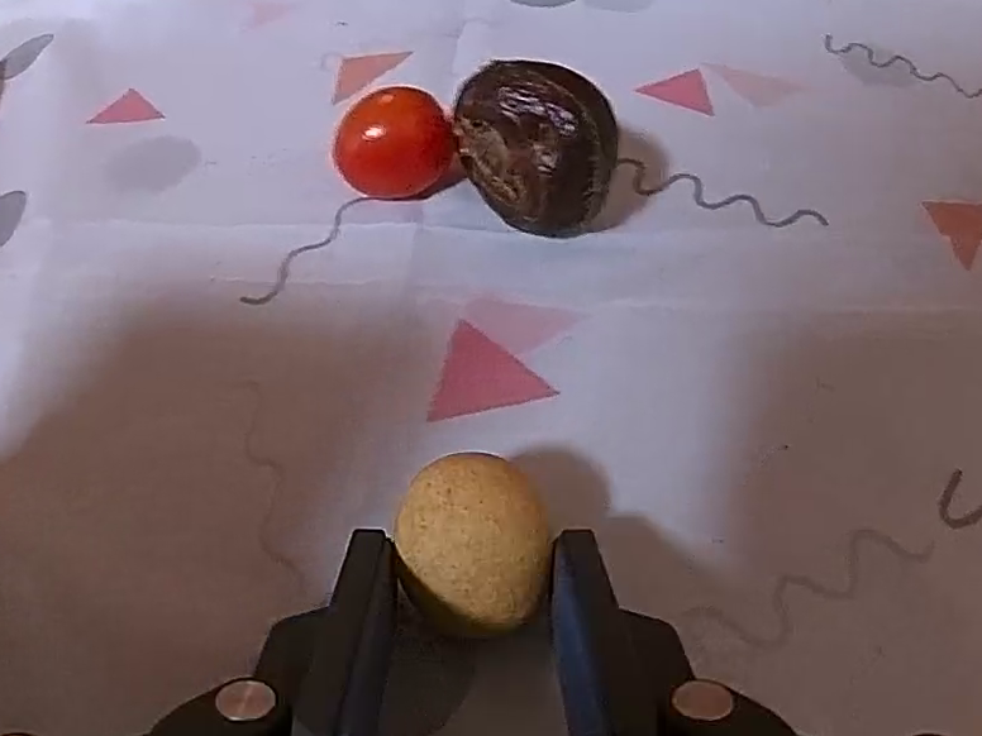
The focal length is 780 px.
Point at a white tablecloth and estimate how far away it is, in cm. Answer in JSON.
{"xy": [742, 348], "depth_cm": 15.9}
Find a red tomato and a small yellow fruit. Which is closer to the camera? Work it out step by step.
Red tomato: pixel (396, 142), depth ≈ 18.7 cm
Small yellow fruit: pixel (472, 540), depth ≈ 11.0 cm
Comparison: 11.0 < 18.7
Answer: small yellow fruit
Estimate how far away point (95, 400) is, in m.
0.162
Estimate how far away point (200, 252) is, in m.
0.192
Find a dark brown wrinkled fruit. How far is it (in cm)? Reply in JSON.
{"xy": [539, 146], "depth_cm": 16.7}
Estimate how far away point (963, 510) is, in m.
0.127
